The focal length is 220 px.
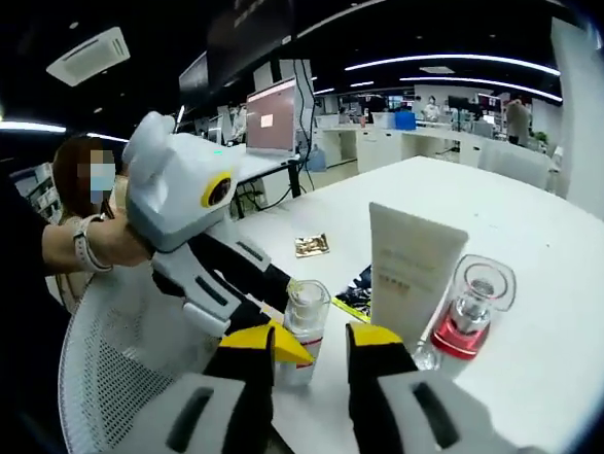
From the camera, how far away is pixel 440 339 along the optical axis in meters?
0.09

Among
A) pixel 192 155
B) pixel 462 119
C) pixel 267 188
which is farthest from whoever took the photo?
pixel 462 119

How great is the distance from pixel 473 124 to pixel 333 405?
14.652ft

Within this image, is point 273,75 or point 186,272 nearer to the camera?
point 186,272

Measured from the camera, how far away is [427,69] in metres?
3.46

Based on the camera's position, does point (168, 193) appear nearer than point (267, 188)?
Yes

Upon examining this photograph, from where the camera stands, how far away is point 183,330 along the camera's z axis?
0.871 feet

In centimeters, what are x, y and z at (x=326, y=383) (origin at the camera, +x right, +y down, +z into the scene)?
(2.5, 16.7, 18.6)

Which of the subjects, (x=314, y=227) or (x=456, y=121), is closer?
(x=314, y=227)

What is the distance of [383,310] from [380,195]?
1.696 ft

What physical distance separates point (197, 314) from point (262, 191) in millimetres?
2231

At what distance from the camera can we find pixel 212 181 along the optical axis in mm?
118

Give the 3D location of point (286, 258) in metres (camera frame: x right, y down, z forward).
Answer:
(-0.029, 0.060, 0.402)

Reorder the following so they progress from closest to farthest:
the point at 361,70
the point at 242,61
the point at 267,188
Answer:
the point at 242,61 → the point at 267,188 → the point at 361,70

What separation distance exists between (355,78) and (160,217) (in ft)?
20.08

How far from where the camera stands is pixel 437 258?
0.10 meters

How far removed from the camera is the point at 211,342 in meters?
0.25

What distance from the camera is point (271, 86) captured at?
58.9 centimetres

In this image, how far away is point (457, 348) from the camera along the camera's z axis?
0.08 m

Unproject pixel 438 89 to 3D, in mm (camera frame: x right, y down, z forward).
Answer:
(3327, -3432, 3716)

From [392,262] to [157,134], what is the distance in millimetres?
157

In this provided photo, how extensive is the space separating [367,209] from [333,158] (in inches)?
132.32

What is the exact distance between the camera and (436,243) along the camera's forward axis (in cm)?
9.3
